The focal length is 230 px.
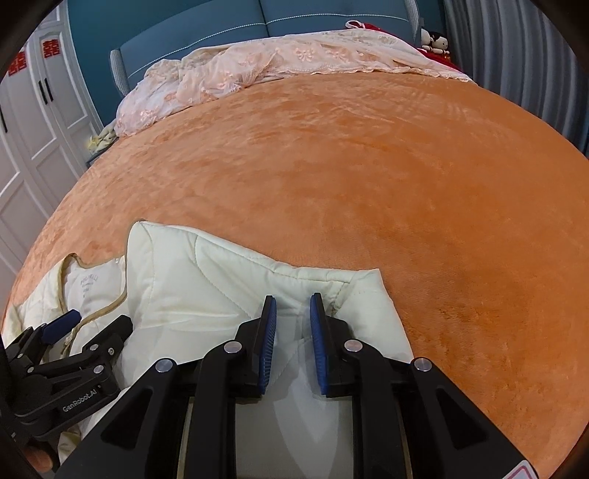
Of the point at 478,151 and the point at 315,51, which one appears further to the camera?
the point at 315,51

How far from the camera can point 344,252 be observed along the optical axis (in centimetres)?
13.8

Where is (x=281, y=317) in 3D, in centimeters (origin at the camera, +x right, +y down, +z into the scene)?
(-0.9, 3.7, 11.9)

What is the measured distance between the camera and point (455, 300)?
0.335 ft

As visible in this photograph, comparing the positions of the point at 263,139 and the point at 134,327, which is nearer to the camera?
the point at 134,327

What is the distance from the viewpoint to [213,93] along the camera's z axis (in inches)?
26.01

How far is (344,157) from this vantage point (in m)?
0.21

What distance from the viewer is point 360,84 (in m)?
0.48

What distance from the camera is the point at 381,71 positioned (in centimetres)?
66.2

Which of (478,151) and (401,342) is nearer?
(401,342)

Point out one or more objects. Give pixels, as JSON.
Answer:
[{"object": "jacket", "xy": [206, 279]}]

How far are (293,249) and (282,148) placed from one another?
15.4 cm

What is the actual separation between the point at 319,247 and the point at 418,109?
0.36 m

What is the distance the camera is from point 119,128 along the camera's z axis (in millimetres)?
757

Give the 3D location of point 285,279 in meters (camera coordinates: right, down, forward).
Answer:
(-0.006, 0.017, 0.127)

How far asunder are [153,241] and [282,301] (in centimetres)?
9.4

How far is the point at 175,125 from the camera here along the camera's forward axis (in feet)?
1.74

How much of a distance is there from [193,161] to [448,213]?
0.31 metres
